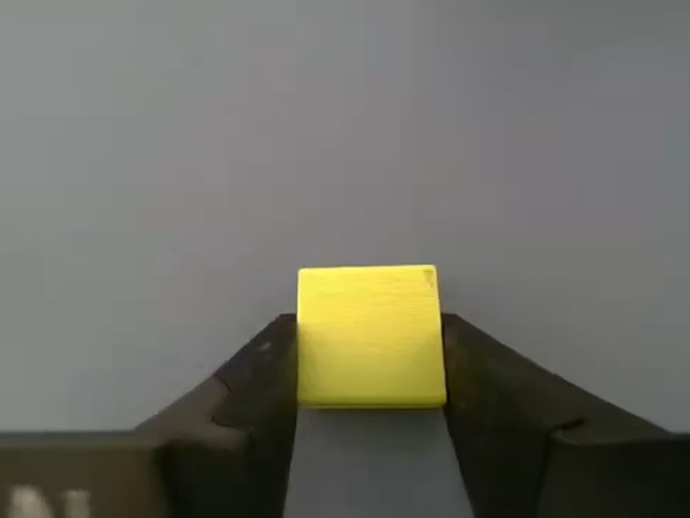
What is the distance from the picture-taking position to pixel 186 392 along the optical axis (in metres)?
0.103

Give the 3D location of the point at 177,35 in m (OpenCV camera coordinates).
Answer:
(-0.050, -0.067, 0.137)

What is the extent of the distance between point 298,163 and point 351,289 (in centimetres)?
3.9

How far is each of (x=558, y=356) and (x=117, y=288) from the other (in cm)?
10.2

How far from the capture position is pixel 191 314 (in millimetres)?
108

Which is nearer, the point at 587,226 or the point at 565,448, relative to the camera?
the point at 565,448

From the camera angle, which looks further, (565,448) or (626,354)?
(626,354)

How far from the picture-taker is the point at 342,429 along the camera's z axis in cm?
9.8

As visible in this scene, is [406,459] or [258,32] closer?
[406,459]

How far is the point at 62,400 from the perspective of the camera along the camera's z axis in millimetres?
104

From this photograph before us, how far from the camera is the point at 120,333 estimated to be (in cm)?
10.8

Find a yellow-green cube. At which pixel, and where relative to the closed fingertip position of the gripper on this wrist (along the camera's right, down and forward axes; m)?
[370, 338], offset (0.000, -0.004, -0.014)

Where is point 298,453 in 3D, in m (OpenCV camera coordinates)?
(-0.010, 0.041, 0.097)

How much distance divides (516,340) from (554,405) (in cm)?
3.5

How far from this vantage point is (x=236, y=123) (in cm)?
12.5

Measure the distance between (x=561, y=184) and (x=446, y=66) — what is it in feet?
0.142

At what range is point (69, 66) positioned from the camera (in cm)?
13.7

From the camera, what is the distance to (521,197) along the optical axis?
0.111m
